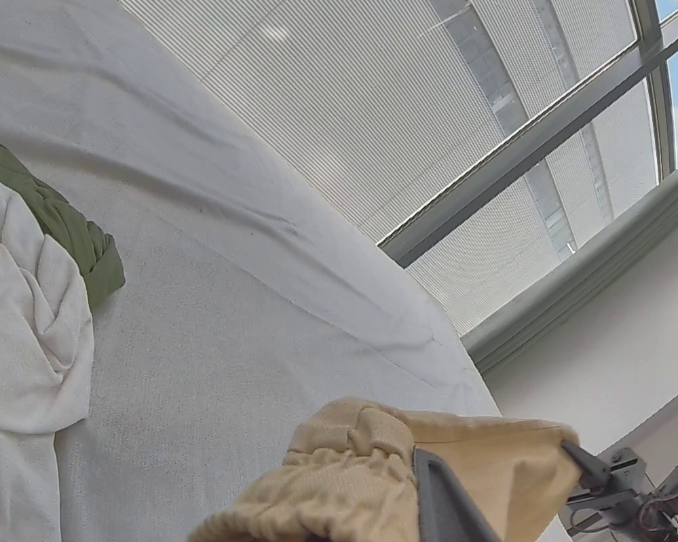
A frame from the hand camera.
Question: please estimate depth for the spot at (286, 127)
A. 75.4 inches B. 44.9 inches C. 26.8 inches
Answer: B. 44.9 inches

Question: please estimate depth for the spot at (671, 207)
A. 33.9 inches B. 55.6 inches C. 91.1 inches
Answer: B. 55.6 inches

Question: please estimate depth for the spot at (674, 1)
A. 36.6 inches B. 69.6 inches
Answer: A. 36.6 inches

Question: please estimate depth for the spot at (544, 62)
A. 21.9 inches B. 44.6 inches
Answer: B. 44.6 inches

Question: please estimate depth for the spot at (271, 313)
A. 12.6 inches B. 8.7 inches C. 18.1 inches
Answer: C. 18.1 inches

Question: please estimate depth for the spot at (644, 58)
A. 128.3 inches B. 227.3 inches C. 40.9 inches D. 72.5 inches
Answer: C. 40.9 inches

